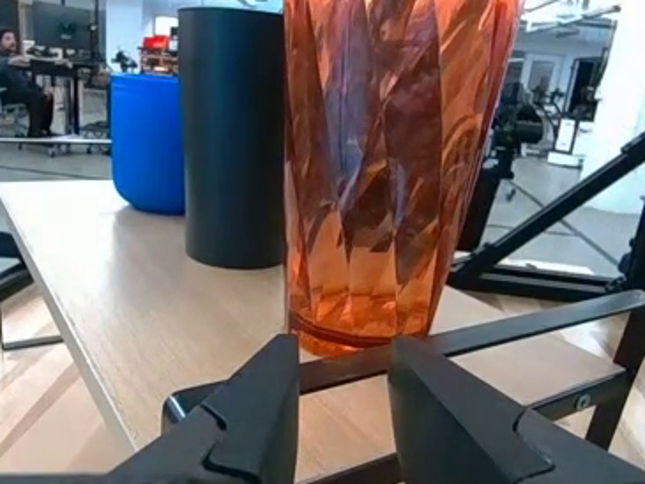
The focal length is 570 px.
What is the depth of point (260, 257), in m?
0.31
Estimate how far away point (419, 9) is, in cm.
17.2
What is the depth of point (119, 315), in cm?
24.0
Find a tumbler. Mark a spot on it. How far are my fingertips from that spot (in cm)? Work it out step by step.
Where the fingertips would meet: at (353, 364), depth ≈ 11.0 cm
Tumbler: at (402, 138), depth ≈ 18.6 cm
Forward = object depth − fingertip depth = 18.6 − 11.0 = 7.6 cm
Right of the fingertips ≈ 2.3 cm
Down from the fingertips ≈ -6.0 cm
Distance = √(forward² + right² + down²) = √(7.6² + 2.3² + (-6.0)²) = 10.0 cm
